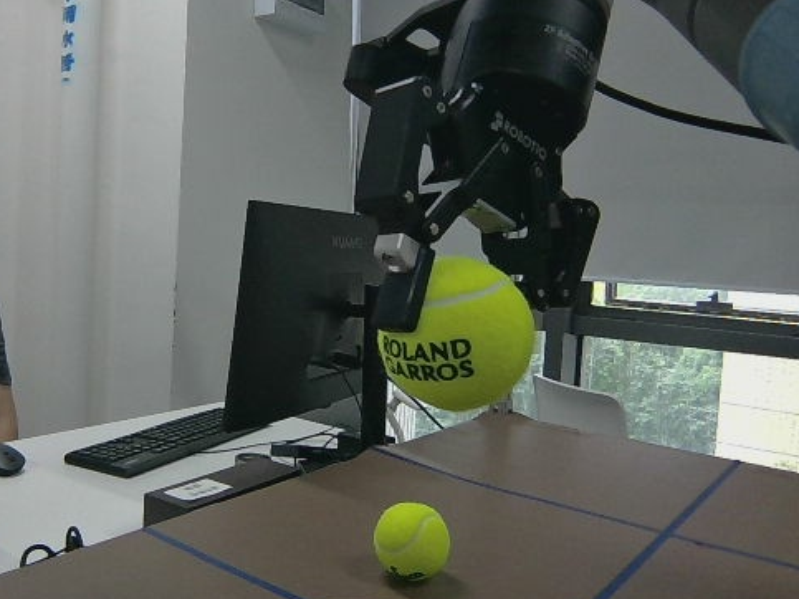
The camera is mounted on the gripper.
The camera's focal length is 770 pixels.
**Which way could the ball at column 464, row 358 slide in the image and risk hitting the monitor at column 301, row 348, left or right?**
Left

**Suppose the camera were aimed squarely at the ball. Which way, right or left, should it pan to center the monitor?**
Left

